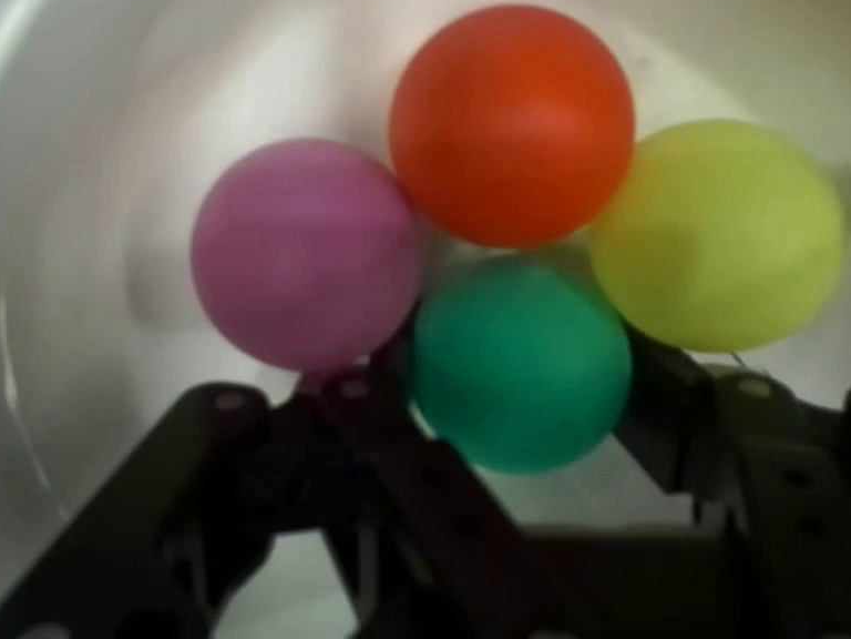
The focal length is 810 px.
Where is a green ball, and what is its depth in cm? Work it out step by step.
Pixel: (522, 383)
Endpoints: (413, 360), (632, 371)
Apparent size = sqrt((632 - 413)^2 + (371 - 360)^2) = 219 px
Real size: about 3.8 cm
Depth = focal length * real size / apparent size = 810 * 3.8 / 219 = 14.1 cm
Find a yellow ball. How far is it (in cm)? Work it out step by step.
Pixel: (716, 233)
Endpoints: (661, 342), (784, 137)
Apparent size = sqrt((784 - 661)^2 + (342 - 137)^2) = 239 px
Real size: about 3.8 cm
Depth = focal length * real size / apparent size = 810 * 3.8 / 239 = 12.9 cm
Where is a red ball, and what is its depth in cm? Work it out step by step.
Pixel: (513, 125)
Endpoints: (388, 121), (635, 132)
Apparent size = sqrt((635 - 388)^2 + (132 - 121)^2) = 247 px
Real size: about 4.0 cm
Depth = focal length * real size / apparent size = 810 * 4.0 / 247 = 13.1 cm
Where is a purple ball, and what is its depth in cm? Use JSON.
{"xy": [307, 254], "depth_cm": 13.4}
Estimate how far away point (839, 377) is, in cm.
16.2
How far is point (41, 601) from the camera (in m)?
0.084
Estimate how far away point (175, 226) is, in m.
0.165
